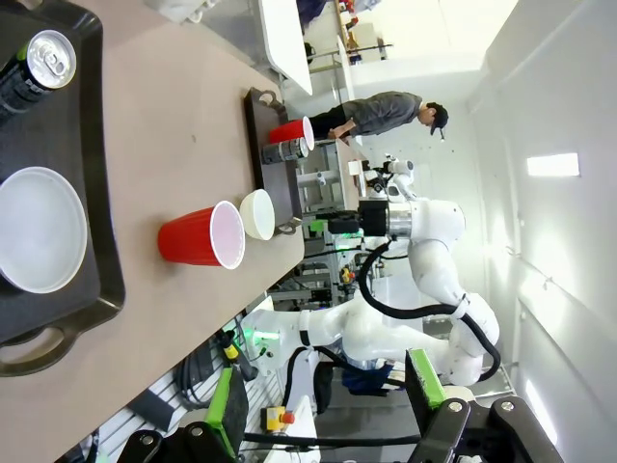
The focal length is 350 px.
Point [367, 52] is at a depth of 4.2 m.
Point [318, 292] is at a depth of 2.7 m.
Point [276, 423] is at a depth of 1.0 m.
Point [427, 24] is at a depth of 3.9 m.
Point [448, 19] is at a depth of 3.7 m.
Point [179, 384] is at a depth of 0.7 m.
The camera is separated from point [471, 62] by 3.8 m.
